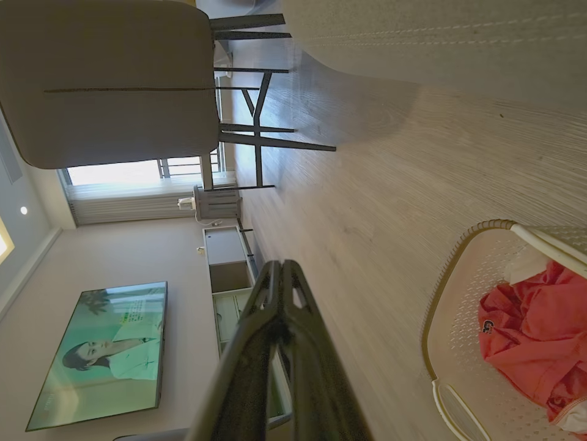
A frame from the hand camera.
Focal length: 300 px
From where the camera stands, is the basket located at (457,331) or point (359,213) closer?
(a) the basket located at (457,331)
(b) point (359,213)
-> a
Point (233,260) or point (226,321): which one is nearer the camera?
(a) point (233,260)
(b) point (226,321)
-> b
Point (285,100) — depth?
(a) 1.00 m
(b) 1.59 m
-> b
Checking: how far is point (153,250) from my camera right now?
(a) 2.05 m
(b) 3.33 m
-> b
Depth estimate for point (367,258), please.
(a) 0.52 m
(b) 3.38 m
(c) 0.97 m
(d) 1.81 m
-> c
How long would a straight line from the basket located at (457,331) to point (367,258) be?
(a) 1.94 m
(b) 0.49 m
(c) 0.97 m
(d) 3.87 m
-> b
Calculate the distance from point (285,100) to point (233,260).
(a) 0.94 m
(b) 2.21 m
(c) 1.44 m
-> c
Is point (342,172) less than 1.9 m out from the lens?
(a) No
(b) Yes
-> b
